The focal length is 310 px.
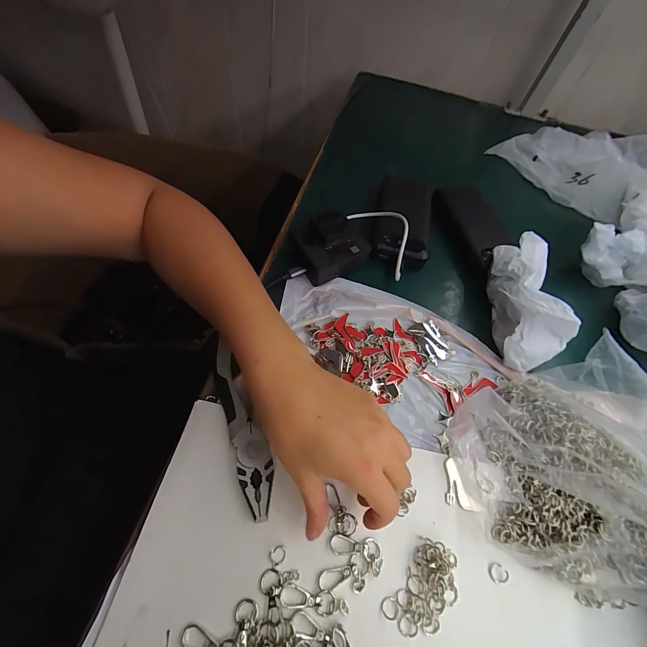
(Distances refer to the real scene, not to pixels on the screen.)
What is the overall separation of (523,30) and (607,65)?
0.670 feet

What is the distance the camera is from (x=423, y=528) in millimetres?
254

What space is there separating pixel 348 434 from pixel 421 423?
133 mm

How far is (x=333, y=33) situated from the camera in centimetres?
67.6

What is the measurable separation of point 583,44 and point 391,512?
82.2cm

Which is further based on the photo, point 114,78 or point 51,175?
point 114,78

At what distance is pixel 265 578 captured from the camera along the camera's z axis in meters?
0.226

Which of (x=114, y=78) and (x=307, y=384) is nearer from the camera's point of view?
(x=307, y=384)

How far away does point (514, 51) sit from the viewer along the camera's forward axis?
2.522ft

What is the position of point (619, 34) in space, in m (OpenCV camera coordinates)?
(0.515, -0.503, 0.541)

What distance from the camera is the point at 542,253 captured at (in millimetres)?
343

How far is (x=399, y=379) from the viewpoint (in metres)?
0.314

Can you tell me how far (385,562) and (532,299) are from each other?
10.65 inches

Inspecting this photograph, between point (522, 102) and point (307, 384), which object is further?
point (522, 102)

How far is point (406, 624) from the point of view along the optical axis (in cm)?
22.2

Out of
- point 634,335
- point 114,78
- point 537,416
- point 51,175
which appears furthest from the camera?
point 114,78

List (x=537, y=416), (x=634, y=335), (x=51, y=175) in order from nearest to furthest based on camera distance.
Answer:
1. (x=51, y=175)
2. (x=537, y=416)
3. (x=634, y=335)

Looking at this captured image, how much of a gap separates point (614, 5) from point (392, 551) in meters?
0.848

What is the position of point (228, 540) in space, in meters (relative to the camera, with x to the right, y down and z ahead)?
(-0.072, 0.165, 0.237)

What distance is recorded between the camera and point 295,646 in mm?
208

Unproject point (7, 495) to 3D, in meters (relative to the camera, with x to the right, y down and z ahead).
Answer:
(-0.335, 0.183, 0.330)

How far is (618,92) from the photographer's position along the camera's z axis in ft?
2.075

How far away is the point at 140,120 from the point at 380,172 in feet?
2.240
